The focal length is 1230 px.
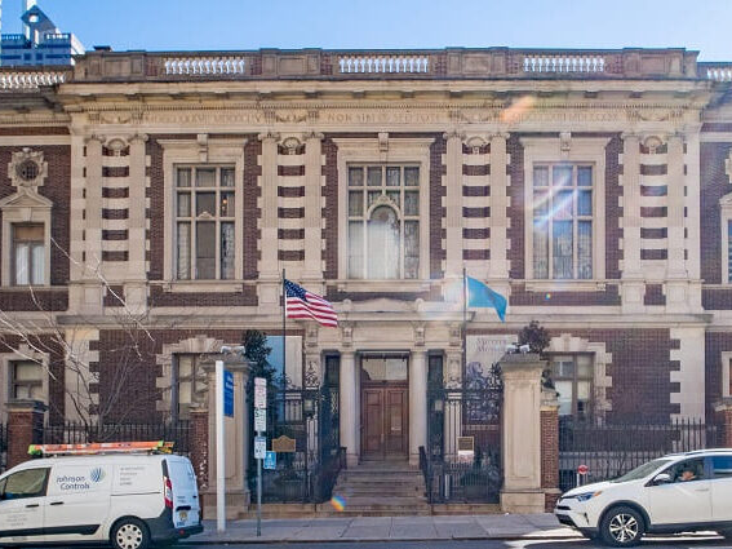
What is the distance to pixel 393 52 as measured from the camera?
35.3 metres

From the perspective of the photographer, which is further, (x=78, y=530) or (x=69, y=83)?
(x=69, y=83)

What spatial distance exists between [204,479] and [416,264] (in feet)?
34.8

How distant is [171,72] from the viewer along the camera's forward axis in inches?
1401

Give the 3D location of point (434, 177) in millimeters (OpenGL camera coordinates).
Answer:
(1955, 2766, -35043)

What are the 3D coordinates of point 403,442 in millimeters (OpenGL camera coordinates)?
(1062, -4760, -34803)

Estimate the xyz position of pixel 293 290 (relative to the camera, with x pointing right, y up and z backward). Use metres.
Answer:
(-1.75, -0.38, -29.77)

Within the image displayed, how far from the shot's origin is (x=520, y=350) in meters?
30.6

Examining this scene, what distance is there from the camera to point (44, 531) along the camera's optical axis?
21344 mm

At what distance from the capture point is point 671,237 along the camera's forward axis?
34.7m

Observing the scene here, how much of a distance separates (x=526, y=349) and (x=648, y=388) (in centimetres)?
763

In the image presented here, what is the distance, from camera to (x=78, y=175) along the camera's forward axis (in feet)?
116

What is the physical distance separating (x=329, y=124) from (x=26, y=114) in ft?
29.3

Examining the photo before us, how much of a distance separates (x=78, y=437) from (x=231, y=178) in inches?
341

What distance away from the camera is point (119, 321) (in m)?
34.9

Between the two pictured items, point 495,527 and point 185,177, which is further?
point 185,177

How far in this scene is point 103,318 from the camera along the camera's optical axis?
115ft

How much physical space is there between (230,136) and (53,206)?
560cm

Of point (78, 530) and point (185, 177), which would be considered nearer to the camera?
point (78, 530)

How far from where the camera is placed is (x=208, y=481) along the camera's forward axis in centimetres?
2717

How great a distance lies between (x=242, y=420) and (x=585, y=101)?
14015 mm
